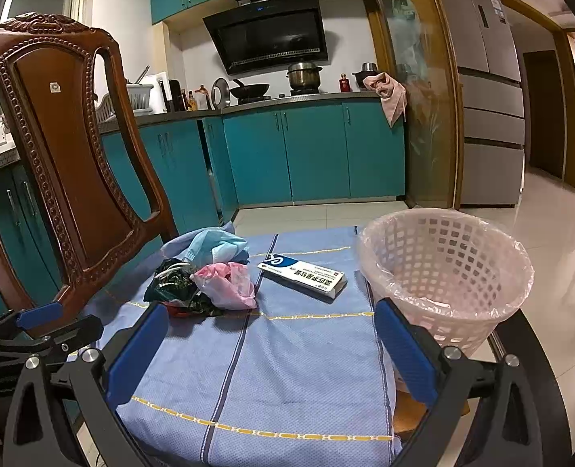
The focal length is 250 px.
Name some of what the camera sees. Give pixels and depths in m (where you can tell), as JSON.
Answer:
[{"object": "fridge", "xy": [487, 103]}, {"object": "pink lined trash basket", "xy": [446, 276], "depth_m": 0.421}, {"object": "pink bag", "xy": [228, 284], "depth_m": 0.275}]

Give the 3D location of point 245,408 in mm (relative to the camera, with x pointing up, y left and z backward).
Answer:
(-167, 37, -192)

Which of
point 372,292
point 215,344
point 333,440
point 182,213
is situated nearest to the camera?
point 333,440

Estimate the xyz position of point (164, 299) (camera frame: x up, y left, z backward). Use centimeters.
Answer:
(-8.1, 15.0, -27.0)

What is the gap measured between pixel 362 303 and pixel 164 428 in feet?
0.897

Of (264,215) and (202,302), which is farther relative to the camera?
(264,215)

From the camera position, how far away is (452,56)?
65.1cm

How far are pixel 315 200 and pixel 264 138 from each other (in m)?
0.569

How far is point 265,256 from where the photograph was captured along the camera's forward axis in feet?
1.466

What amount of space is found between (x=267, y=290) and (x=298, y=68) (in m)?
1.732

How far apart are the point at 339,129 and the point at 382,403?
63.53 inches

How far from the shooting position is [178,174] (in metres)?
1.115

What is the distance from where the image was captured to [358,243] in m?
0.342

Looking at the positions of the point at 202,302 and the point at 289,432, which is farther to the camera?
the point at 202,302

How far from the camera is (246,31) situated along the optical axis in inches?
57.31

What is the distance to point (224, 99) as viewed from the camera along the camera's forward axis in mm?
1908

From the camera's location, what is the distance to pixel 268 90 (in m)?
1.831

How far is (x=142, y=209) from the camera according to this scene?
0.842 metres
